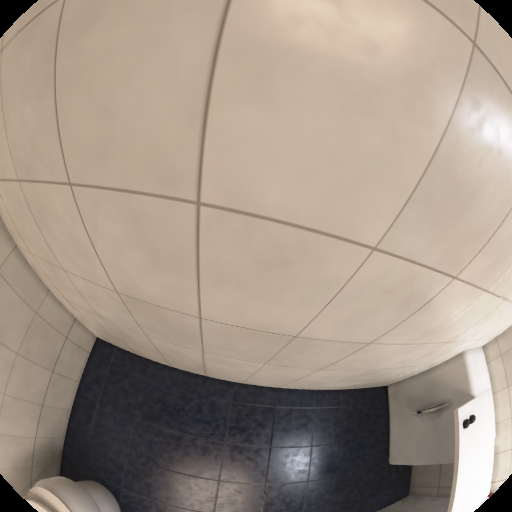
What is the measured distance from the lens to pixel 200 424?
94.2 cm

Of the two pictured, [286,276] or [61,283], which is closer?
[286,276]

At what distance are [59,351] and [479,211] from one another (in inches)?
68.25

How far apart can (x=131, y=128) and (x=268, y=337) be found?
21.00 inches

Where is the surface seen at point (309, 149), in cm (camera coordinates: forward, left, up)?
(17.9, -5.4, 10.7)

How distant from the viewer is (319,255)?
281 mm

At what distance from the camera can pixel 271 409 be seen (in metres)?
1.100

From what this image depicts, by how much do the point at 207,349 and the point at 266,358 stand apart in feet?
0.715

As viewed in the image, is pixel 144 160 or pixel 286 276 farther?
pixel 286 276

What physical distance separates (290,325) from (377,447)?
5.571ft

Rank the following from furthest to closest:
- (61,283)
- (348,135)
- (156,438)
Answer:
(156,438)
(61,283)
(348,135)

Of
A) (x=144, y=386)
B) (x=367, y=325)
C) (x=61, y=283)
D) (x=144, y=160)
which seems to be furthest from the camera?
(x=144, y=386)

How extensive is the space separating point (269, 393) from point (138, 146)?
4.882 feet

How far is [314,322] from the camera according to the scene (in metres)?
0.428

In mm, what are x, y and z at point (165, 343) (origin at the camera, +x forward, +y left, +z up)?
(727, 374, -362)

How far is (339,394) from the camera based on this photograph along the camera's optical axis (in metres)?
1.224

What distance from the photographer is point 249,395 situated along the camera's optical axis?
1.149 m

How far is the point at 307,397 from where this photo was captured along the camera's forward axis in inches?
46.87

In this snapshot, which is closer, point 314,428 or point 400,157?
point 400,157

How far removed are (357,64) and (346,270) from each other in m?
0.277

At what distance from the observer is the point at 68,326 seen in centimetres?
80.9

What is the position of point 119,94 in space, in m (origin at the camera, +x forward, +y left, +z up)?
(0.138, 0.153, 0.181)

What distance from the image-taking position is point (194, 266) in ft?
1.090
